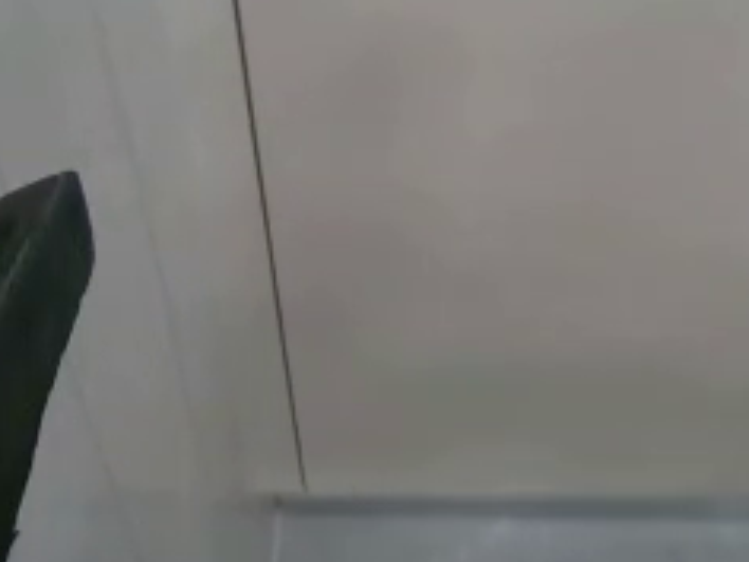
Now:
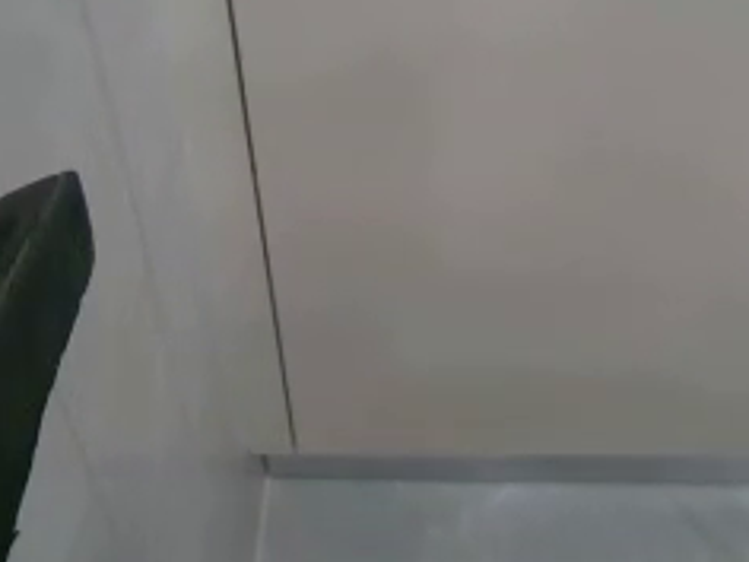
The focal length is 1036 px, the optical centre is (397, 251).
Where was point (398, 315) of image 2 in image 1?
[400, 378]
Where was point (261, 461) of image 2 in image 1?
[273, 500]
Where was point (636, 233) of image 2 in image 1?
[616, 307]
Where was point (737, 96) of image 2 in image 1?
[705, 192]
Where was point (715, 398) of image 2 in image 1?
[693, 449]
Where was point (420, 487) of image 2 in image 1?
[421, 525]
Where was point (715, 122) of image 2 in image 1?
[685, 214]
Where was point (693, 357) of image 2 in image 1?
[671, 414]
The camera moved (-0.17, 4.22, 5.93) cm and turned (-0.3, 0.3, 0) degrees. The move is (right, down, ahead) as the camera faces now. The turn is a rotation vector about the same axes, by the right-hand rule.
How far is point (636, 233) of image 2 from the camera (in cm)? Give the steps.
Match in image 1: (616, 307)
Lens distortion: small
Without the rotation = (616, 307) rotated by (0.3, -0.3, 0) degrees = (610, 302)
Disparity in y = 302 - 233 = 69 px
Pixels from centre = 302 - 251 = 51 px
Depth = (focal length * move down - pixels from centre * move ahead) / disparity = (1036 * 4.22 - 51 * 5.93) / 69 = (4371.92 - 302.43) / 69 = 4069.49 / 69 = 59.0 cm
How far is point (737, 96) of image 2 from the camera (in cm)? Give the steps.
Match in image 1: (705, 192)
Lens distortion: small
Without the rotation = (705, 192) rotated by (0.3, -0.3, 0) degrees = (699, 187)
Disparity in y = 187 - 96 = 91 px
Pixels from centre = 187 - 251 = -64 px
Depth = (focal length * move down - pixels from centre * move ahead) / disparity = (1036 * 4.22 - (-64) * 5.93) / 91 = (4371.92 - (-379.52)) / 91 = 4751.44 / 91 = 52.2 cm
